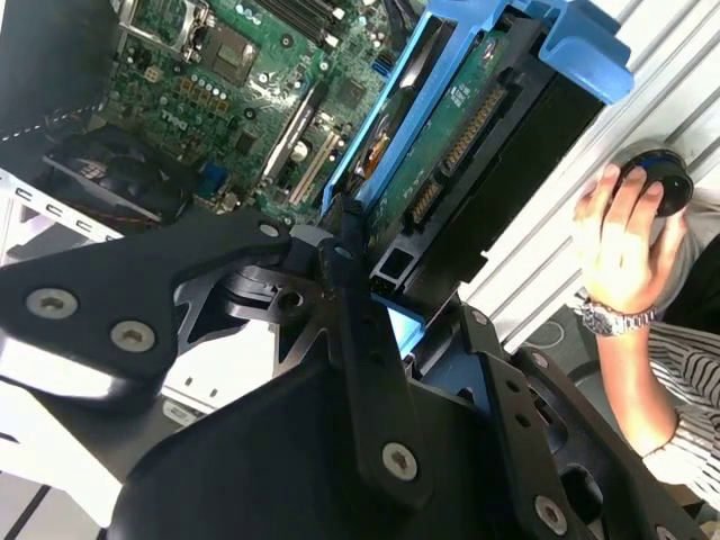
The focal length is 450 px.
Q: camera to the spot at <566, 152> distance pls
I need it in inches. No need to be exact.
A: 4
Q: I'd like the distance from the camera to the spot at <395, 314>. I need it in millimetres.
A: 120
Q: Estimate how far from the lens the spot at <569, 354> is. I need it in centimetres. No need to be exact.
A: 155
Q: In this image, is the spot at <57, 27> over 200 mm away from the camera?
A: yes
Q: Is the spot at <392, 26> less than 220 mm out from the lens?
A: no
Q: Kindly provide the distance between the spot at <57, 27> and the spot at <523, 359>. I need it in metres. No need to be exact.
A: 0.38
